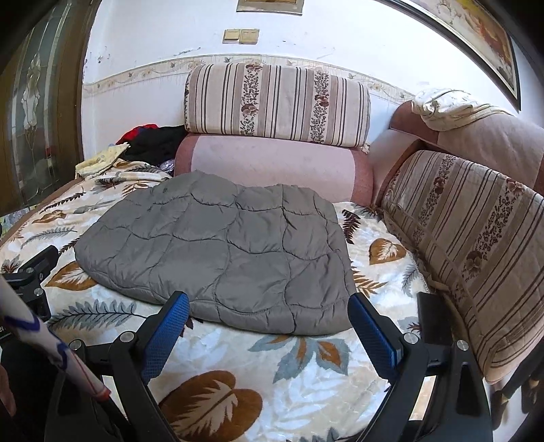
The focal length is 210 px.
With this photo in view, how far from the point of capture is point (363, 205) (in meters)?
0.772

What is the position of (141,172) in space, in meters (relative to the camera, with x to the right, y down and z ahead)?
(-0.514, -0.252, 0.701)

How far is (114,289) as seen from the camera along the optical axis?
0.299 metres

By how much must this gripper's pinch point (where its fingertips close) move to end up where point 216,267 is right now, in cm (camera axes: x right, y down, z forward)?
(-7.5, 1.0, 15.6)

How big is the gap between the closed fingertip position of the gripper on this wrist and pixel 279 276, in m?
0.178

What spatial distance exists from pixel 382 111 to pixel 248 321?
43.22 inches

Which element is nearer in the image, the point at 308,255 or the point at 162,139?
the point at 308,255

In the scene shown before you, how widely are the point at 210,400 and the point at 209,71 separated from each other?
0.964m

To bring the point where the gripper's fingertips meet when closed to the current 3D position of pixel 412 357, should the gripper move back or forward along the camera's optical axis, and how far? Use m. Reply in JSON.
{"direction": "back", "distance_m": 0.074}

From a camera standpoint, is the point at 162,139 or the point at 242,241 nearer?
the point at 242,241

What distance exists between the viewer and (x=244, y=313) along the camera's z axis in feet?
0.855

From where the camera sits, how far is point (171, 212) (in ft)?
1.147

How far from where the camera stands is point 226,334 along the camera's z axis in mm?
281

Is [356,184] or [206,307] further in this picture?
[356,184]

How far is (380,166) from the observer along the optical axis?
2.457ft

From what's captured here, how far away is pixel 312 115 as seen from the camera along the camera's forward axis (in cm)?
70.9

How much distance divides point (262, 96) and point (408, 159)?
0.611 m

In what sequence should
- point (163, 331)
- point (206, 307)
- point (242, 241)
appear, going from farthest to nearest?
point (242, 241) → point (206, 307) → point (163, 331)

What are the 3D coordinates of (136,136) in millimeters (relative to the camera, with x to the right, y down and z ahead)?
(-667, -495, 814)

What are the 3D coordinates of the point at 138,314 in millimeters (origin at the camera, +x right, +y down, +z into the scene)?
(-212, 129, 273)

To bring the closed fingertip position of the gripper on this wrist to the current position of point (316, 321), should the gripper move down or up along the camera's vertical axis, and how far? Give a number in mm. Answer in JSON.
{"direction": "down", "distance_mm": 82}

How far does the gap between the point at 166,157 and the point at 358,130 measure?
82.9 cm

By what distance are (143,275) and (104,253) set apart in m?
0.106

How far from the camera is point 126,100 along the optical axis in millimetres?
806

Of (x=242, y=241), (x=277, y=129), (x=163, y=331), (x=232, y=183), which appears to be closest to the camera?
(x=163, y=331)

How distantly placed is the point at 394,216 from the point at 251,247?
22.96 inches

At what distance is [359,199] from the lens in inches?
29.85
